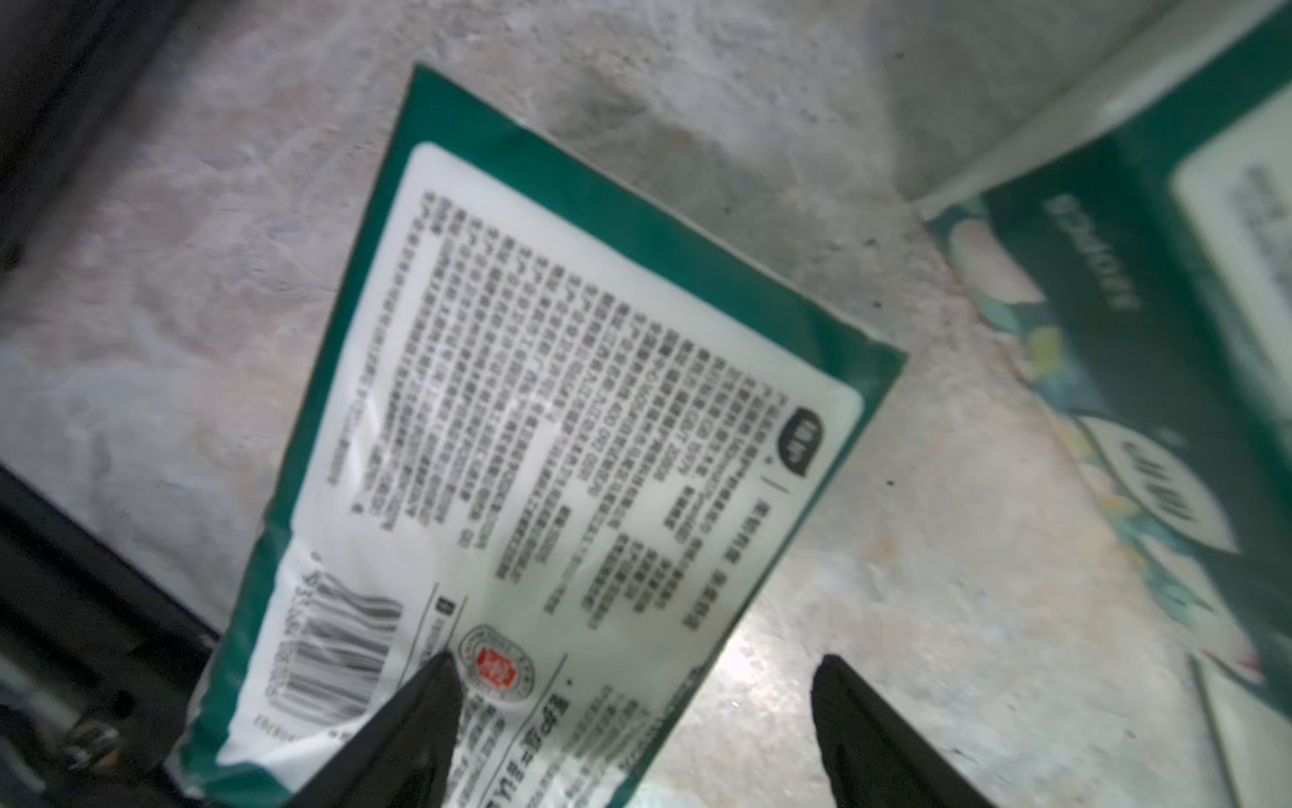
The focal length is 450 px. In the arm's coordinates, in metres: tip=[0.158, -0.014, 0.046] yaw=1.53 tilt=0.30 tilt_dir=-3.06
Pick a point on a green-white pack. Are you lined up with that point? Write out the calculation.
Green-white pack: pixel (560, 419)
Going straight down, the gripper lands at: (637, 668)
Error right in the image ~ -0.014 m
Error up in the image ~ 0.050 m
Image right, in the arm's axes = (cos(yaw), sin(yaw)) = (cos(1.53), sin(1.53)) = (0.041, 0.999)
Image up, in the arm's axes = (-sin(yaw), cos(yaw)) = (-0.999, 0.041)
Move = error right * image right + error up * image up = -0.014 * (0.041, 0.999) + 0.050 * (-0.999, 0.041) = (-0.051, -0.012) m
Goal = tip + move = (0.158, -0.014) + (-0.051, -0.012) = (0.107, -0.026) m
Length of the move = sqrt((-0.051)**2 + (-0.012)**2) = 0.052 m
Lined up (within 0.02 m)? 0.052 >= 0.02, so no
